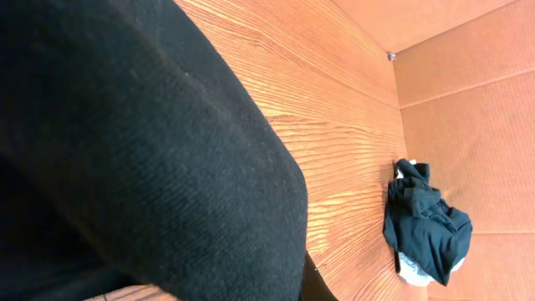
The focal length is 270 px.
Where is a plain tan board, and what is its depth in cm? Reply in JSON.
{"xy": [478, 54], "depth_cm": 69.8}
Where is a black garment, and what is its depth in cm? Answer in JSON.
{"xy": [428, 228], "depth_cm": 56.2}
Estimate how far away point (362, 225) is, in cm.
49.1
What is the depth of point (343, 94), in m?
0.51
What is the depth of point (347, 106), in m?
0.52
